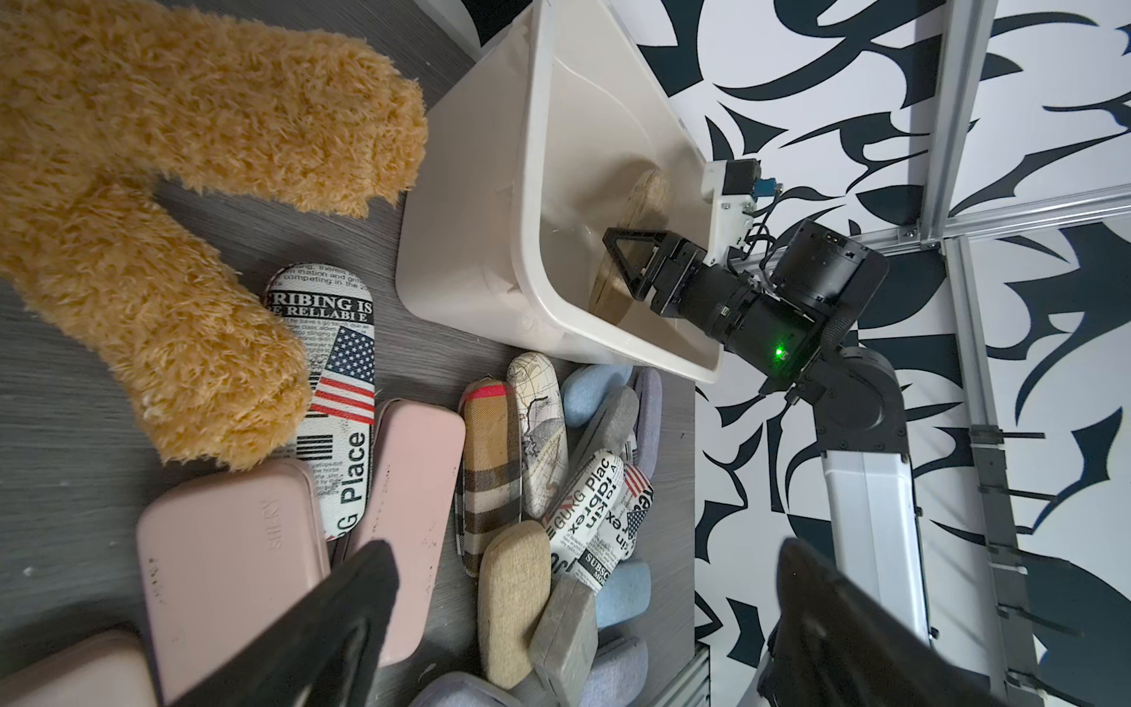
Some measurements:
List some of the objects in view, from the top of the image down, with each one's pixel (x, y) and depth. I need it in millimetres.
1. orange plush toy: [239, 85]; 154 mm
2. newspaper print glasses case: [330, 308]; 250 mm
3. map print glasses case: [532, 377]; 393 mm
4. pink glasses case: [418, 449]; 295 mm
5. pink glasses case: [222, 557]; 196 mm

